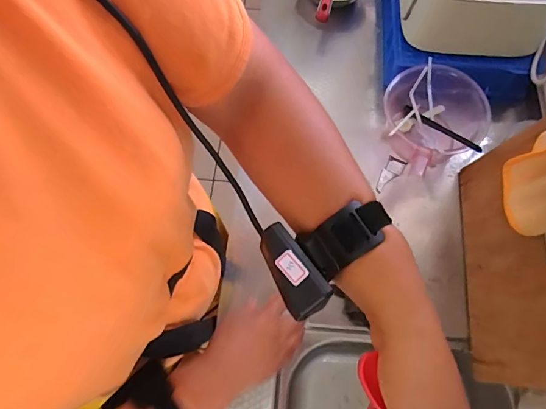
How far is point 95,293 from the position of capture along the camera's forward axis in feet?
0.800

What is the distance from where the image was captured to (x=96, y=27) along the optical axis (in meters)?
0.207

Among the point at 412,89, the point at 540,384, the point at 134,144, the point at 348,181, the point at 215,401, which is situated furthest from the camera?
the point at 412,89

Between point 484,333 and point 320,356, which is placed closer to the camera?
point 484,333

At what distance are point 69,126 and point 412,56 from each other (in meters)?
0.595

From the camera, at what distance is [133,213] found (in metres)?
0.248

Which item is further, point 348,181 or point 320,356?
point 320,356

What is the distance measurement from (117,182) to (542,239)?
0.483m

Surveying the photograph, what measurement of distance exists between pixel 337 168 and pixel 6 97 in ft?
0.631

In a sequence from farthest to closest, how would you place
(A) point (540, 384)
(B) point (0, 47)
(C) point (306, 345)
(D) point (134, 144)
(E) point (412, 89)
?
(E) point (412, 89)
(C) point (306, 345)
(A) point (540, 384)
(D) point (134, 144)
(B) point (0, 47)

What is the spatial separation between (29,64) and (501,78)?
0.725m

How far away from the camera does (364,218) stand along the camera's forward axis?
26.4 centimetres

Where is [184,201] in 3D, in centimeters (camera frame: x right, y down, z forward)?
(-6.6, -0.3, 29.7)

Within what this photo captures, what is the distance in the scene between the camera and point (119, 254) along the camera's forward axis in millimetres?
251

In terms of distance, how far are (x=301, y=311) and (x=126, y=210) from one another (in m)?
0.134

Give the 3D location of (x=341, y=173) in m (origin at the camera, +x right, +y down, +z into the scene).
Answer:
(0.050, -0.023, 0.275)

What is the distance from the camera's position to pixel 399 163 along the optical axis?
654mm

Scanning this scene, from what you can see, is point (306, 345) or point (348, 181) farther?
point (306, 345)

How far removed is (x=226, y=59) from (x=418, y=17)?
20.51 inches

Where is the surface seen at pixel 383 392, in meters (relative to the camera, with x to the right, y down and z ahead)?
(0.078, 0.130, 0.265)

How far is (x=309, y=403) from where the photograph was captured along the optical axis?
0.677 metres

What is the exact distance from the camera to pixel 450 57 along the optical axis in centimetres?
62.5

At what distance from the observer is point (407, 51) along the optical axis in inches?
25.15
